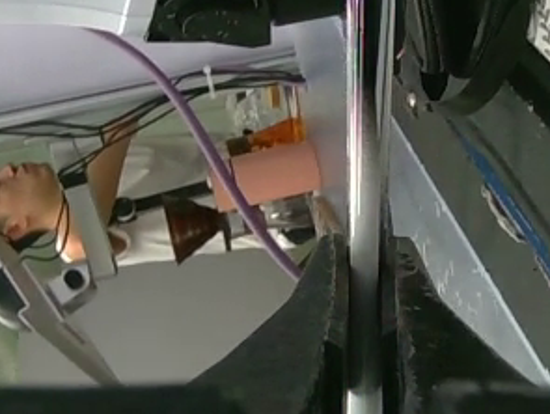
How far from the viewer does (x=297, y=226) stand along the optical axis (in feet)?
3.460

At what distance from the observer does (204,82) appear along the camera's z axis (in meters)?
0.874

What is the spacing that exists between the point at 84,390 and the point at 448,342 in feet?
0.195

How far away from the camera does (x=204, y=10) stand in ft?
1.504

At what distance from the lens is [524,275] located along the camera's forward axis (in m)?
0.340

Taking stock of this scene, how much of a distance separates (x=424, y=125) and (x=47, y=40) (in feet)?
1.726

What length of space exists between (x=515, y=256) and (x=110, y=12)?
27.5cm

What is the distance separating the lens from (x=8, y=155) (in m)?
0.891

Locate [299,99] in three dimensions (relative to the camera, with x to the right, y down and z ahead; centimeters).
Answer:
(3.2, -13.8, 93.7)

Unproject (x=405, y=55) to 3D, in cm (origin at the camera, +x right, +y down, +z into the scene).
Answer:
(7.7, -9.0, 42.1)

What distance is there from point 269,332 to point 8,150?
852mm

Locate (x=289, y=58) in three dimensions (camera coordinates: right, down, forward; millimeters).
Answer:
(19, -184, 899)

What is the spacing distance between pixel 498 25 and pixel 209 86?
0.627 metres

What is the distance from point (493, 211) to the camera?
14.12 inches

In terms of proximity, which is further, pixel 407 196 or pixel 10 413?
pixel 407 196

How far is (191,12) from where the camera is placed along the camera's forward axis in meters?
0.459

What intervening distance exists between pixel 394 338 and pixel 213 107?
0.855 meters

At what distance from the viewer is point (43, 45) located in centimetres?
82.4

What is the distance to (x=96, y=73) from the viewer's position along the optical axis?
859mm
